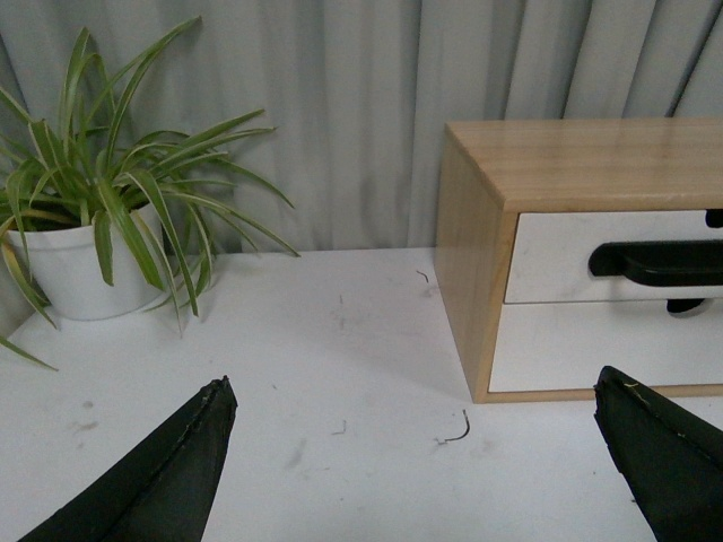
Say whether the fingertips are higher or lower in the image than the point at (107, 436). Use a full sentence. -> The fingertips are higher in the image.
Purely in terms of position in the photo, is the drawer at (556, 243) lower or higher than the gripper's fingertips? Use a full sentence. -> The drawer at (556, 243) is higher in the photo.
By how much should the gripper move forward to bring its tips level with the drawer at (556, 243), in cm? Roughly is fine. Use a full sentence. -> Only counting the approach direction, the drawer at (556, 243) is forward of the fingertip plane by 23 centimeters.
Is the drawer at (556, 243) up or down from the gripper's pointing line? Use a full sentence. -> For pointing at the drawer at (556, 243), the required vertical shift in gripper coordinates is down.
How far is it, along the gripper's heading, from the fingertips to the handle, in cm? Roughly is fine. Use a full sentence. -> Depth-wise, along the approach, the handle lies in front of the fingers by 21 centimeters.
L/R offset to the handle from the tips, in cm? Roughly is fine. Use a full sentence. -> Centering the tool tip on the handle calls for a sideways translation of 20 centimeters to the right.
